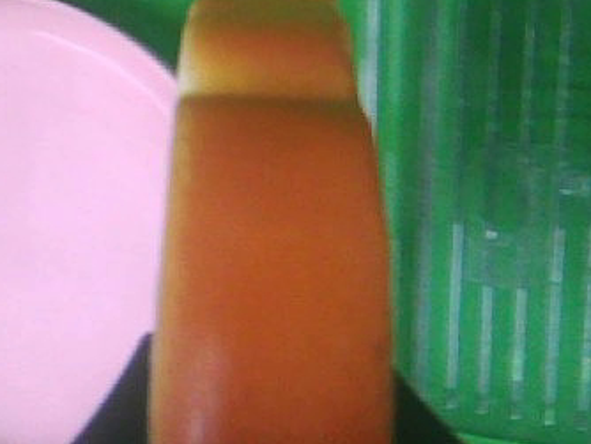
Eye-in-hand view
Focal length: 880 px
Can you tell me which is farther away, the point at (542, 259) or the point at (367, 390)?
point at (542, 259)
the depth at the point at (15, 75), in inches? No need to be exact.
14
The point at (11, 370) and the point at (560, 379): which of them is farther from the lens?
point at (11, 370)
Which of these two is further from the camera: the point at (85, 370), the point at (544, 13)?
point at (85, 370)
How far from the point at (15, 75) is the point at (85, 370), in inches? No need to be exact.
5
